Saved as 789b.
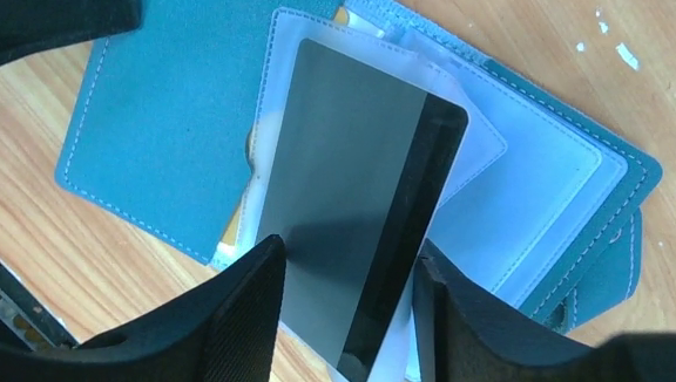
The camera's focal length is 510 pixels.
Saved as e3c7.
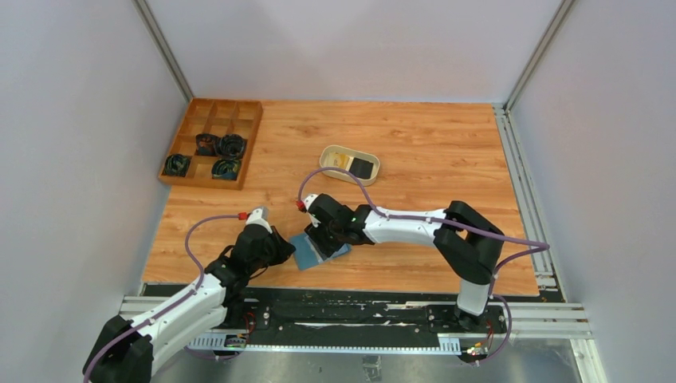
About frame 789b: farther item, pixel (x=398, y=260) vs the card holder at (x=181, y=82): The card holder at (x=181, y=82)
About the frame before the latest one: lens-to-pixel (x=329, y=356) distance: 14.6 cm
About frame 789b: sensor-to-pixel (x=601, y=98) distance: 13.9 cm
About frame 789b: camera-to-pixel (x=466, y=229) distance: 14.9 cm
